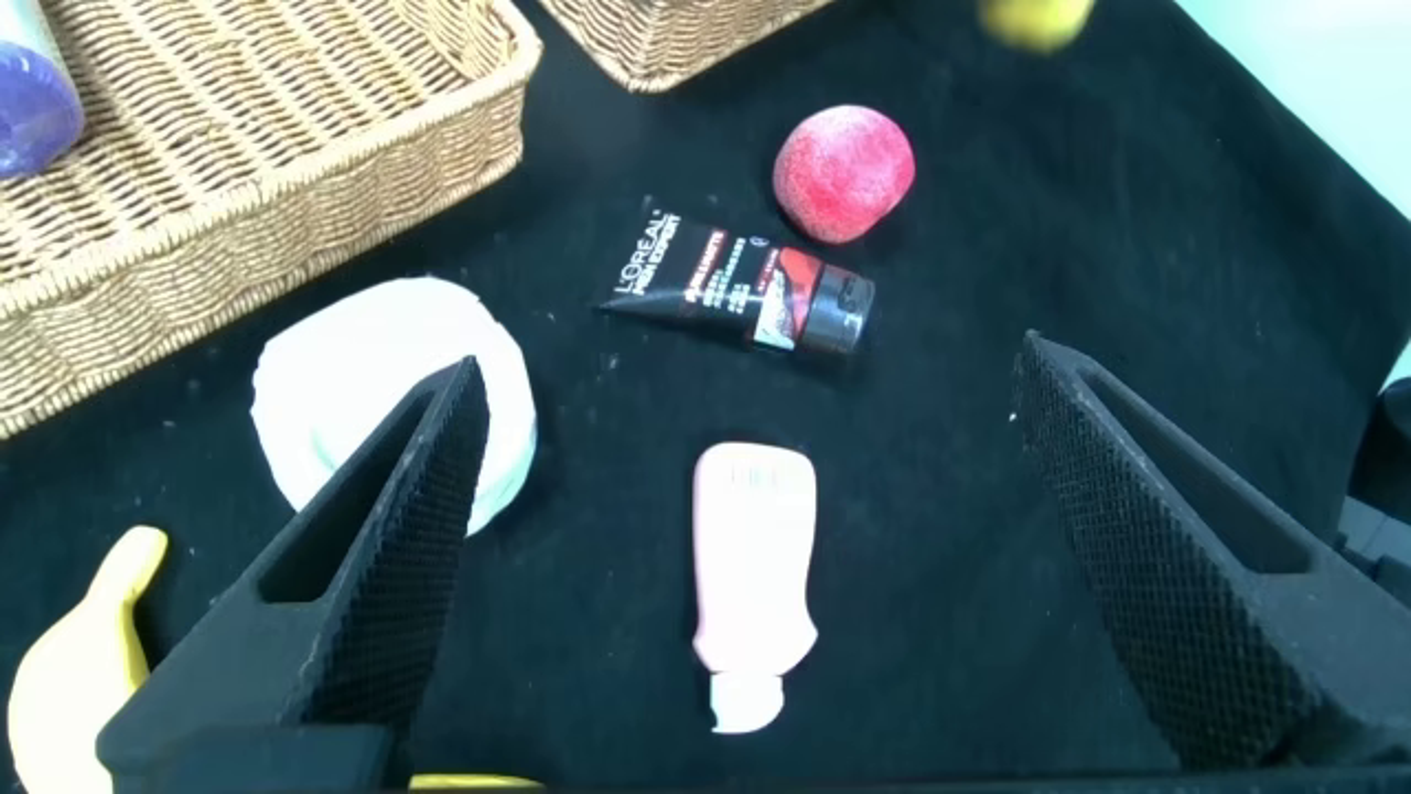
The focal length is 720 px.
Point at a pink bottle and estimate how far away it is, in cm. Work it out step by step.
Pixel: (752, 561)
Edges: (755, 444), (755, 731)
Size in pixels = 731 - 444 = 287 px
Physical size ≈ 11.4 cm
Distance = focal length * physical size / size in pixels = 720 * 11.4 / 287 = 28.6 cm
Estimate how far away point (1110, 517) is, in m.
0.093
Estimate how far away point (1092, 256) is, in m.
0.472
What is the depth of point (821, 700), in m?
0.304
